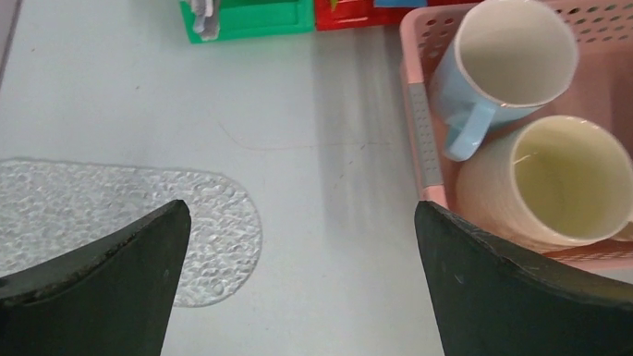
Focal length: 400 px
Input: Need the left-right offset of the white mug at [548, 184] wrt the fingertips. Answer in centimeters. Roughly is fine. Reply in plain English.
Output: I need to move sideways to line up with the white mug at [548, 184], and the move is 22 cm right.
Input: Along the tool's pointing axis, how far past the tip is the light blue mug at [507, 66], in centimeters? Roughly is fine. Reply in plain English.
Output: Moving straight along its axis, the tool tip reaches the level of the light blue mug at [507, 66] after 17 cm.
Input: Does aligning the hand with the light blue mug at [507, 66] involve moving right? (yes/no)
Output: yes
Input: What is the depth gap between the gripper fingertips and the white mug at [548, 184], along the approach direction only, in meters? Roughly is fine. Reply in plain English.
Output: In the gripper's forward direction, the gap from the tips to the white mug at [548, 184] measures 0.13 m.
